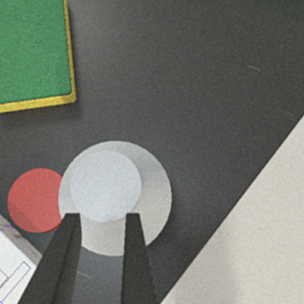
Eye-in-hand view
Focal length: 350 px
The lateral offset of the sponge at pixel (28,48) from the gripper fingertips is 9 centimeters left.
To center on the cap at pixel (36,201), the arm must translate left.
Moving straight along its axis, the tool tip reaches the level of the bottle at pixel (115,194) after 4 centimeters.
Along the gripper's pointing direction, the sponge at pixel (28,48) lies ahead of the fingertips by 23 centimeters.
